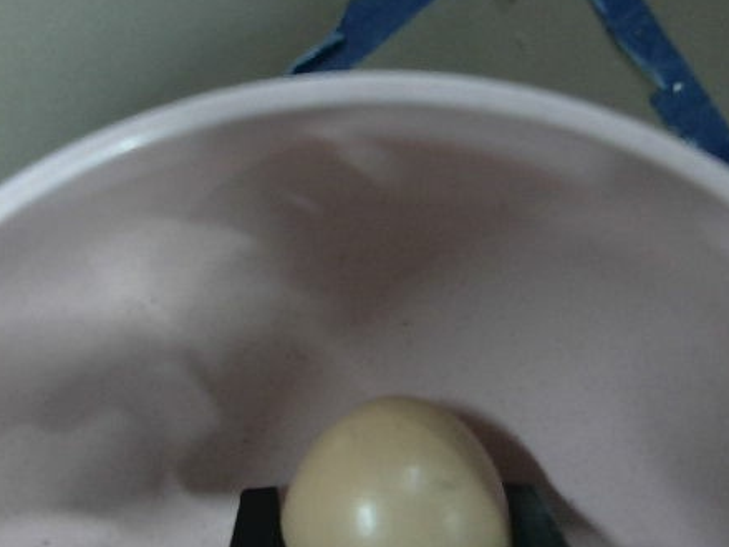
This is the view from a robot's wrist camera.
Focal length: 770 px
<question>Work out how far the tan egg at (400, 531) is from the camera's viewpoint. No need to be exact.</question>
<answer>Roughly 126 millimetres.</answer>
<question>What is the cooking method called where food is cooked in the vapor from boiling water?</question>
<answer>Steaming</answer>
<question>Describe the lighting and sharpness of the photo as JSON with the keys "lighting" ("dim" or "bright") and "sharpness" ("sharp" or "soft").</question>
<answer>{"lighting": "dim", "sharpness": "soft"}</answer>
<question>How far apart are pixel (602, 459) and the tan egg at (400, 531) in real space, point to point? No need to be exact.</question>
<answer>About 48 millimetres, straight-line.</answer>
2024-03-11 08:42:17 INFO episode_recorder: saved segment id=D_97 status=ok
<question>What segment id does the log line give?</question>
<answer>D_97</answer>
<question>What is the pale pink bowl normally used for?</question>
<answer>Holding or serving food</answer>
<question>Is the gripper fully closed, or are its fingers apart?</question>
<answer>Its fingers are apart, with one on each side of the egg-shaped object.</answer>
